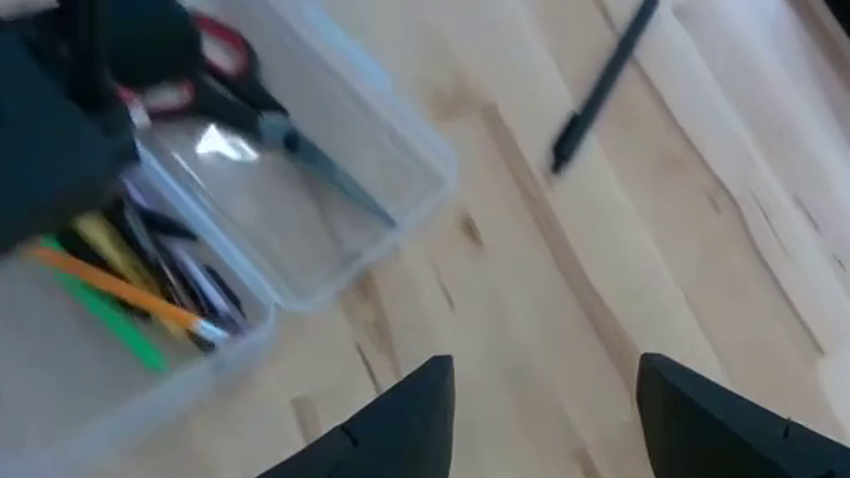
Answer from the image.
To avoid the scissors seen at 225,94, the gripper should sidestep right.
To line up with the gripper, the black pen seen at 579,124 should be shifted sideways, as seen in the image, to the left.
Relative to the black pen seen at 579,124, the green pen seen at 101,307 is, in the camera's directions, 248 millimeters to the left, 108 millimeters down and 53 millimeters back.
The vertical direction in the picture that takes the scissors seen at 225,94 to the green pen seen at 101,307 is down.
